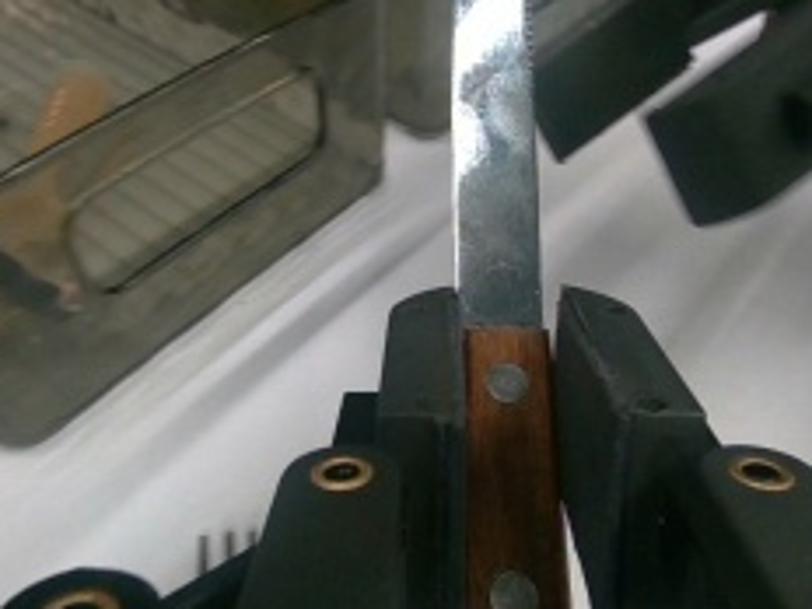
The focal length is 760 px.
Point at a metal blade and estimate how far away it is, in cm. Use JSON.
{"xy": [495, 218], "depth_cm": 10.5}
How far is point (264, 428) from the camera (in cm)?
20.6
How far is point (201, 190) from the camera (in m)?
0.207
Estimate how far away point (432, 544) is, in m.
0.078
